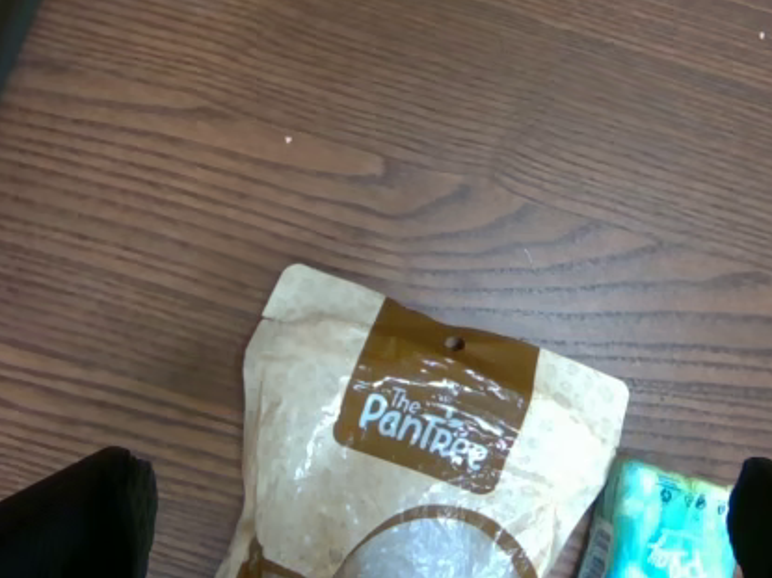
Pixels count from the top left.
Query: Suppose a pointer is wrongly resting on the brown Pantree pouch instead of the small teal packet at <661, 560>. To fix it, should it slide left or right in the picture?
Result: right
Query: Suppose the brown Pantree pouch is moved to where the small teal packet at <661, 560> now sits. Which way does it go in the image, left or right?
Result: right
